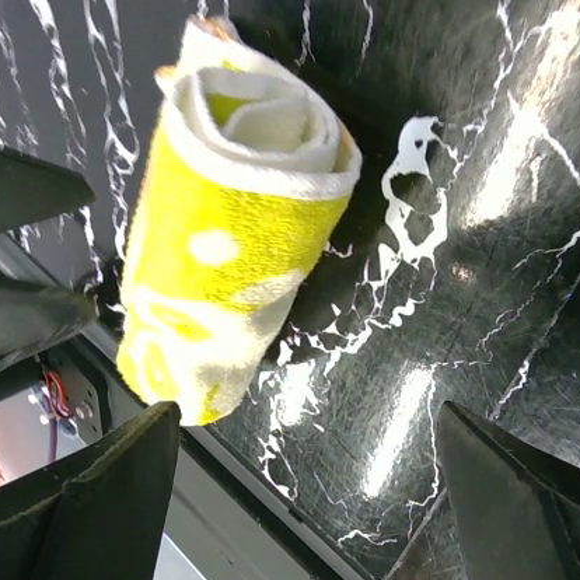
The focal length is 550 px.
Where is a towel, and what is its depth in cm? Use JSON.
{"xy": [254, 164], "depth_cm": 13.3}
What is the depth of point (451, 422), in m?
0.137
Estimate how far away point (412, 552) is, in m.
0.233
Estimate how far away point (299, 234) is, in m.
0.149
